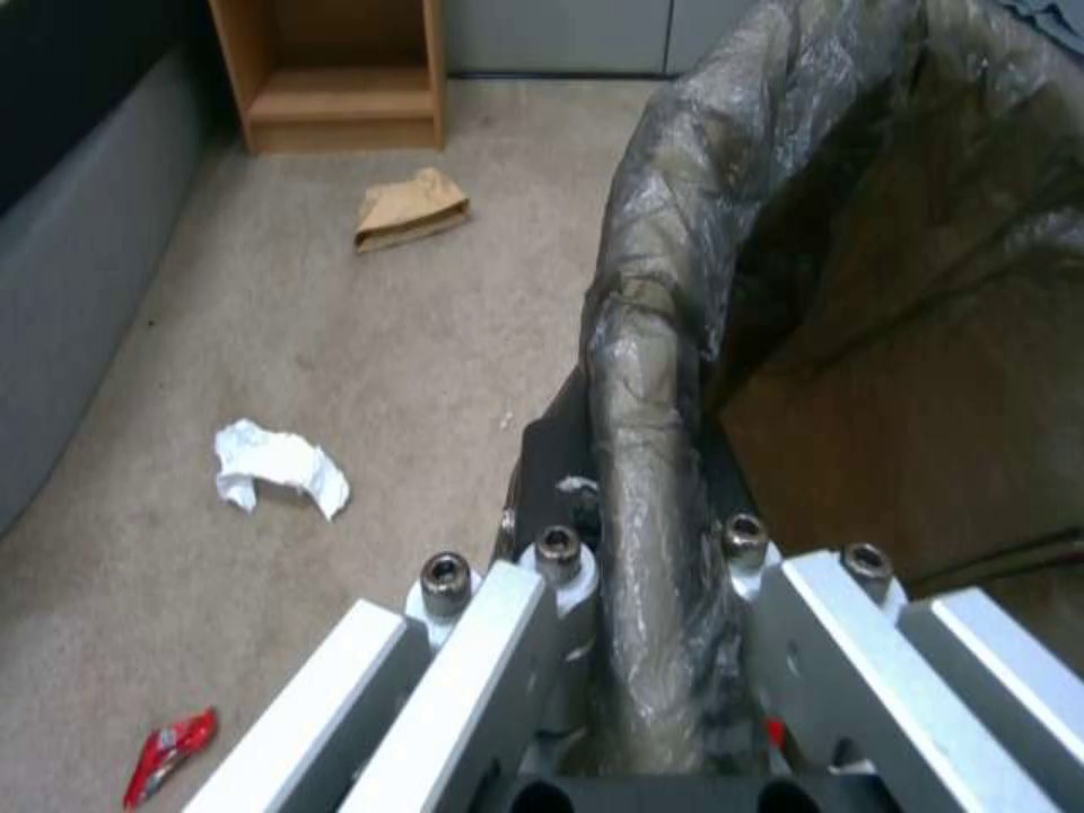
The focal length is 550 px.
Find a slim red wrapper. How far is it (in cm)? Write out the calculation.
Position in the image: (169, 752)
Edge pixels: (149, 735), (176, 767)
Apparent size = √((176 − 149)² + (767 − 735)²) = 42 px
Real size ≈ 3.5 cm
Depth = focal length × real size ÷ apparent size = 550 × 3.5 ÷ 42 = 45.8 cm
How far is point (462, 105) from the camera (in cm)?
125.3
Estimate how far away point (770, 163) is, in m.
0.129
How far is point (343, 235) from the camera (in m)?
0.947
